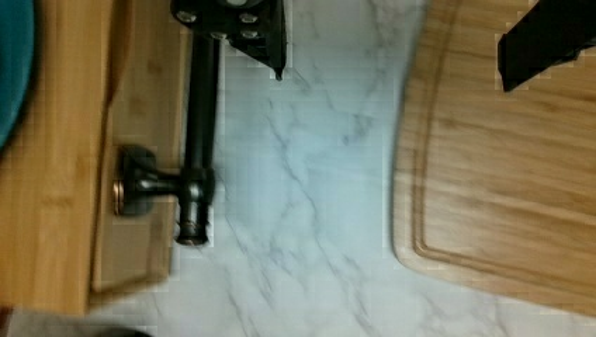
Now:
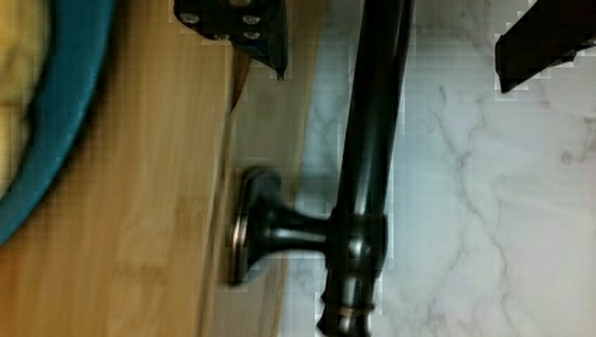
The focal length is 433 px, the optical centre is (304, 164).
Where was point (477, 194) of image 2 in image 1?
[295, 166]
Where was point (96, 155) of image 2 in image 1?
[29, 137]
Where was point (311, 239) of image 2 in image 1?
[166, 187]
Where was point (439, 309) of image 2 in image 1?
[277, 245]
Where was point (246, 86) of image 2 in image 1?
[120, 94]
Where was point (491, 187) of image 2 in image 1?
[303, 161]
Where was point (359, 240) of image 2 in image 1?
[195, 183]
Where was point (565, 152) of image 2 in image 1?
[344, 136]
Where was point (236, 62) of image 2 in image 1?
[111, 80]
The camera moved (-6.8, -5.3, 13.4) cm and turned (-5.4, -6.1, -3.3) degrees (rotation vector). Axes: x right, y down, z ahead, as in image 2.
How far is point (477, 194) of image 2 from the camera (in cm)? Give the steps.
Same point in image 1: (295, 166)
Lens distortion: small
With the camera's turn undone = (295, 166) rotated by (5.4, 6.1, 3.3) degrees = (342, 126)
Parallax in x = 342 - 477 = -135 px
Pixels from centre = 342 - 304 = 38 px
Depth = (focal length * move right - pixels from centre * move ahead) / parallax = (433 * (-6.8) - 38 * 13.4) / (-135) = (-2944.4 - 509.2) / (-135) = -3453.6 / (-135) = 25.6 cm
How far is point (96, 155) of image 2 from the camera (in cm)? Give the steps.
Same point in image 1: (29, 137)
Lens distortion: small
With the camera's turn undone = (29, 137) rotated by (5.4, 6.1, 3.3) degrees = (90, 85)
Parallax in y = 85 - 155 = -70 px
Pixels from centre = 85 - 164 = -79 px
Depth = (focal length * move down - pixels from centre * move ahead) / parallax = (433 * (-5.3) - (-79) * 13.4) / (-70) = (-2294.9 - (-1058.6)) / (-70) = -1236.3 / (-70) = 17.7 cm
